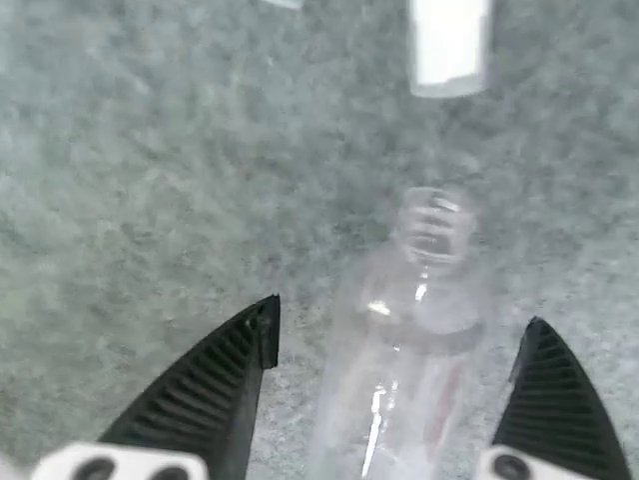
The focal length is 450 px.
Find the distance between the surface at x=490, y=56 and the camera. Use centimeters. 12 centimeters.
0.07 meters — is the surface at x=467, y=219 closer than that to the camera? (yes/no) No.
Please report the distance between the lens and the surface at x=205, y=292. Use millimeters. 149 millimeters.
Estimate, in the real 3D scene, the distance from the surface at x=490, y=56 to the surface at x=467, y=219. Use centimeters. 5 centimeters.
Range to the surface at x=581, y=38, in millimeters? 117 millimeters.
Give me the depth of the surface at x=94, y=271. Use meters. 0.15 meters.
